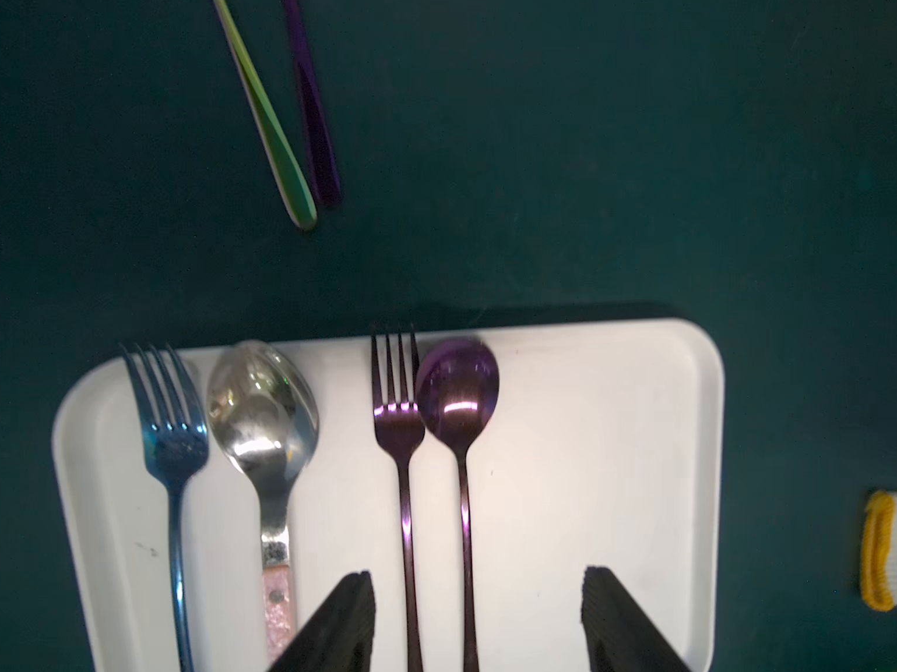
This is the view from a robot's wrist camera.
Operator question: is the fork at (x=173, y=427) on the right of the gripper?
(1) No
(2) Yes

(1) No

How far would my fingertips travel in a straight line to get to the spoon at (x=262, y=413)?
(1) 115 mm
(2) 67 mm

(1) 115 mm

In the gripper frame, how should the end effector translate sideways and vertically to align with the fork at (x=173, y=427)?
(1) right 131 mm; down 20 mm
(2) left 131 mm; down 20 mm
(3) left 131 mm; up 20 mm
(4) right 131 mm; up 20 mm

(2) left 131 mm; down 20 mm

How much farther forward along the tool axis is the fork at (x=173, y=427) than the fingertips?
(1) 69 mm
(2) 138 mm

(1) 69 mm

